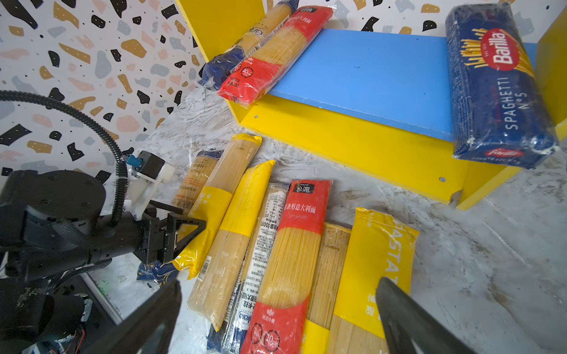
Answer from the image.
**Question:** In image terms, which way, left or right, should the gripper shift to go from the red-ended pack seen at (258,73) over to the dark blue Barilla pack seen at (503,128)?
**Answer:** right

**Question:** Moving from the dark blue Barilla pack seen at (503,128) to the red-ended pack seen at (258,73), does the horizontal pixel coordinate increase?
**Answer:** no

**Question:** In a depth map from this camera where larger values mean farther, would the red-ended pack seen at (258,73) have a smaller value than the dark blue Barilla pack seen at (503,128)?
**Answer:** no

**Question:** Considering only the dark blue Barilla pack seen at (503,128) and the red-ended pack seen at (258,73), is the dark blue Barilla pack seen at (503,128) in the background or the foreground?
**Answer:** the foreground

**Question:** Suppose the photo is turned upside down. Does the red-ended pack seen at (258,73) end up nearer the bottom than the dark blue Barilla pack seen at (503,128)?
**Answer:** yes

